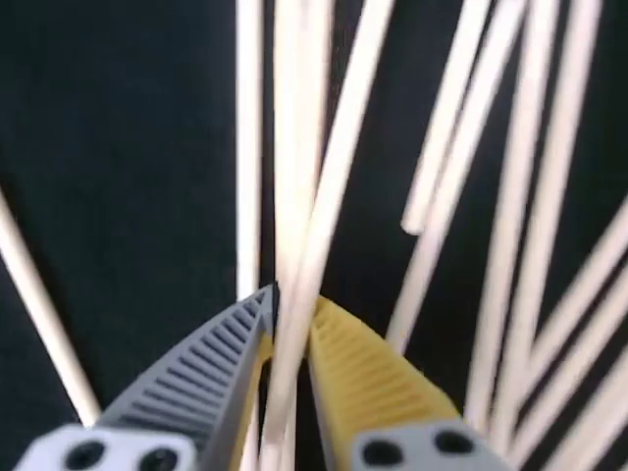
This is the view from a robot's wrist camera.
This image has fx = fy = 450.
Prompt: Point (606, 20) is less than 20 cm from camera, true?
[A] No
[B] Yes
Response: [B] Yes

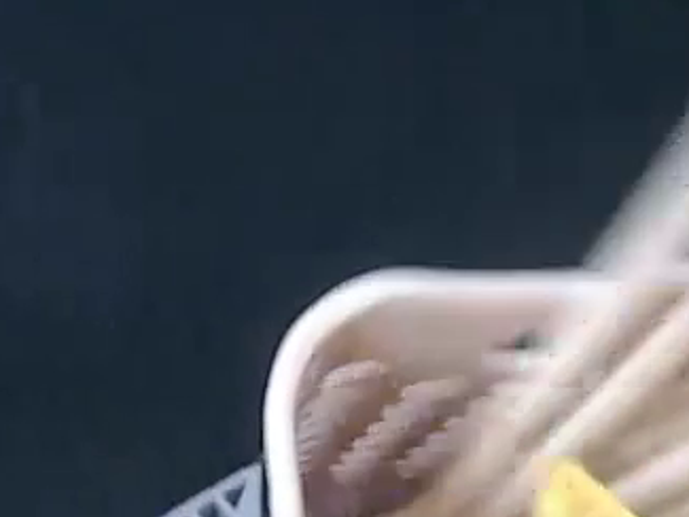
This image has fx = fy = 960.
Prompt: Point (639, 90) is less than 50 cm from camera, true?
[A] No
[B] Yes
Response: [B] Yes

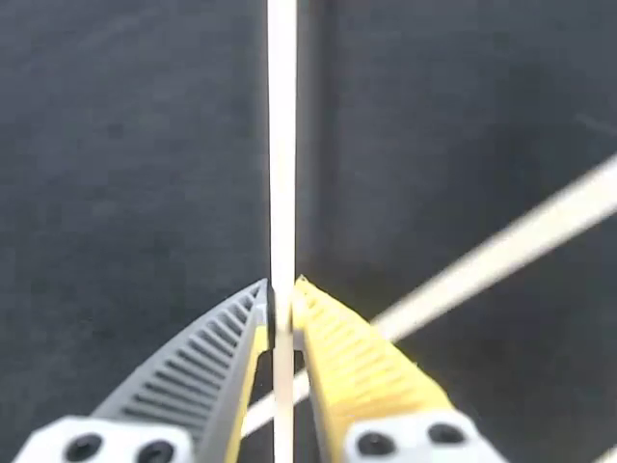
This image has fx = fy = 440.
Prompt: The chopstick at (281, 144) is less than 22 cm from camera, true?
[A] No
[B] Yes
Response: [B] Yes

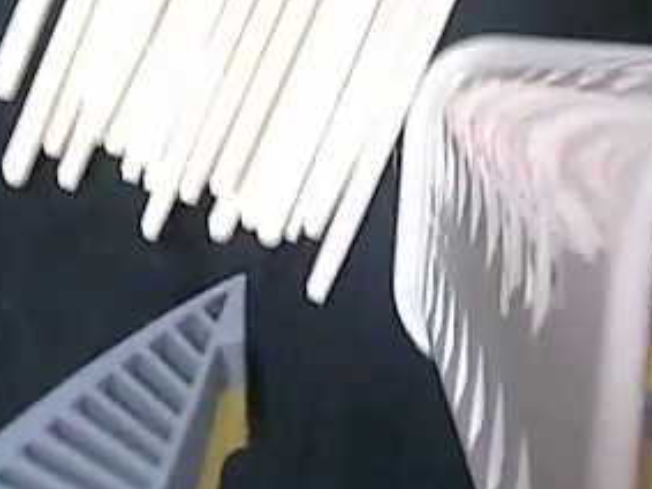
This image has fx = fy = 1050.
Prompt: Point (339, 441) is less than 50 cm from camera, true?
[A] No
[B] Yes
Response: [B] Yes

